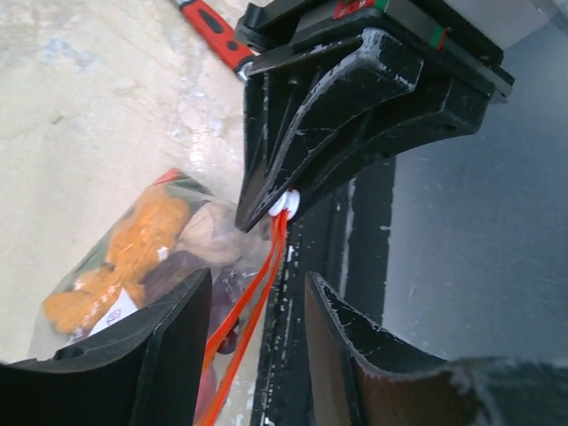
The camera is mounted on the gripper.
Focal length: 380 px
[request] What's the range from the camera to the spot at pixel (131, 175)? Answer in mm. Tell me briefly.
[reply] From the lens, the spot at pixel (131, 175) is about 407 mm away.
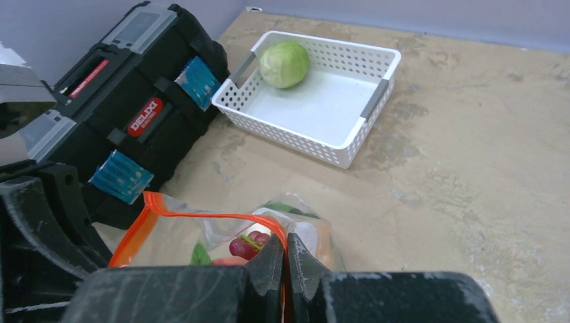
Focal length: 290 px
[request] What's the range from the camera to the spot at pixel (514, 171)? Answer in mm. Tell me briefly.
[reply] From the lens, the spot at pixel (514, 171) is about 412 mm away.
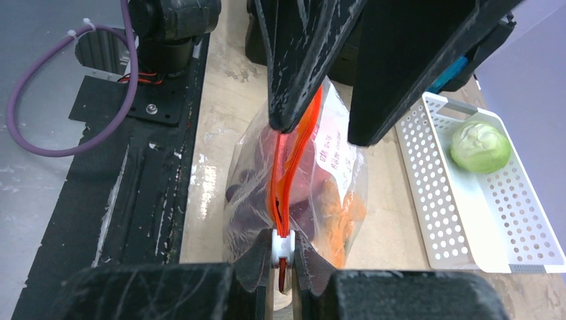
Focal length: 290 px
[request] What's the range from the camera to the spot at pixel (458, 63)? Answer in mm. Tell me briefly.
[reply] From the lens, the spot at pixel (458, 63) is about 472 mm away.
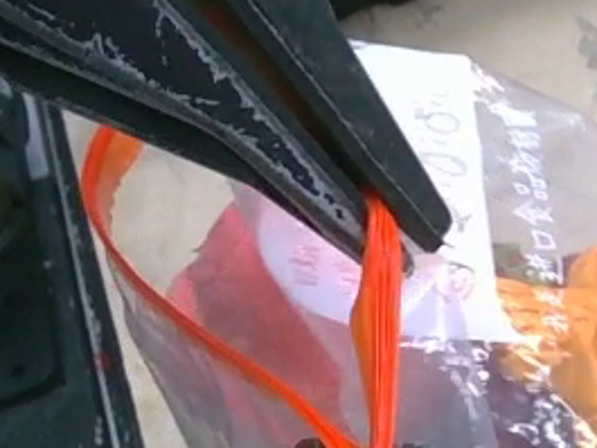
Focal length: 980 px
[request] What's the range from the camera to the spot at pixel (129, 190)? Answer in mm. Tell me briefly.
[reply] From the lens, the spot at pixel (129, 190) is about 482 mm away.
